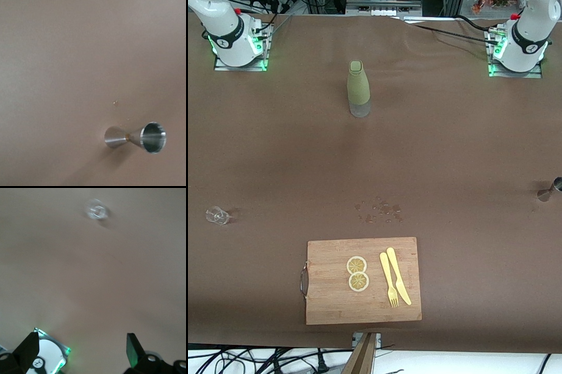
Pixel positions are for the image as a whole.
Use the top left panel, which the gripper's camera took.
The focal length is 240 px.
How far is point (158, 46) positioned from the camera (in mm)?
524

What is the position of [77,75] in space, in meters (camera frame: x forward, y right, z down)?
(0.426, -0.025, -0.030)

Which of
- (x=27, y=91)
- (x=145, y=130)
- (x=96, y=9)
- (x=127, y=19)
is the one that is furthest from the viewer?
(x=127, y=19)

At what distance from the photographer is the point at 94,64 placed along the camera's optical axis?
1.456ft

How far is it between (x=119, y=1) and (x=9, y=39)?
0.236 metres

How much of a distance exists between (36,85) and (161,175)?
0.307 m

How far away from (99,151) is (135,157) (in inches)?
3.13

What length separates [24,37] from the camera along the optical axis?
1.297 feet

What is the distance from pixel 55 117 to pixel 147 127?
5.93 inches

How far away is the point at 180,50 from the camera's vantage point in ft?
1.820

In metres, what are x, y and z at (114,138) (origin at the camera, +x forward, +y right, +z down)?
(0.434, 0.040, 0.085)

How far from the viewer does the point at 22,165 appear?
36.5 centimetres

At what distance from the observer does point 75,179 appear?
39.6cm

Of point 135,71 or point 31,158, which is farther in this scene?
point 135,71

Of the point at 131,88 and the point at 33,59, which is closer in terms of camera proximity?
the point at 33,59

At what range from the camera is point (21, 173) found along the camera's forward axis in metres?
0.363

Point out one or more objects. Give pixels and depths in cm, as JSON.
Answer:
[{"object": "jigger", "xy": [137, 137], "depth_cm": 35.7}]

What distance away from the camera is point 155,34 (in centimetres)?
52.5
